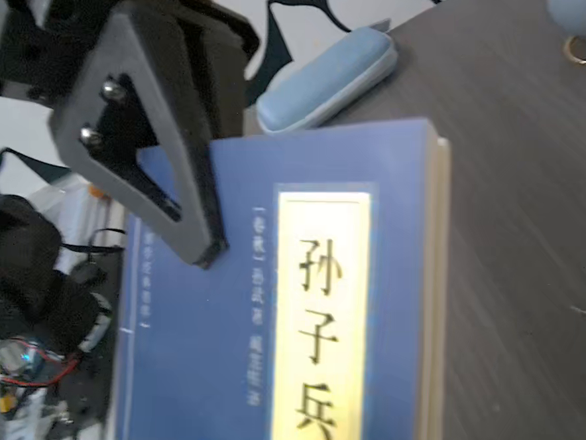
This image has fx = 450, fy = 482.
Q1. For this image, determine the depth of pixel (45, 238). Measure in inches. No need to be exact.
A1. Approximately 16in.

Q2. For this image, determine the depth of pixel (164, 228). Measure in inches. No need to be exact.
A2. Approximately 6in.

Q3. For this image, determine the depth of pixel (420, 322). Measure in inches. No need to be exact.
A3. Approximately 4in.

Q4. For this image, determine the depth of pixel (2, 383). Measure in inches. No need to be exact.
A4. Approximately 16in.

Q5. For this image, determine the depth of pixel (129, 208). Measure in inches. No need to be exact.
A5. Approximately 7in.

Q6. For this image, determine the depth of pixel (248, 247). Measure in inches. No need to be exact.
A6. Approximately 5in.

